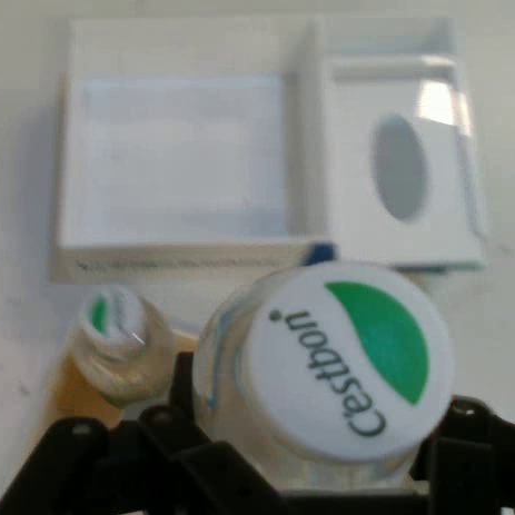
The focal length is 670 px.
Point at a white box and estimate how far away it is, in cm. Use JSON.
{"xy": [256, 145], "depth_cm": 58.6}
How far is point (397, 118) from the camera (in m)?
0.517
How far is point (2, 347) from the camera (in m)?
0.534
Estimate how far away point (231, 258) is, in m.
0.501
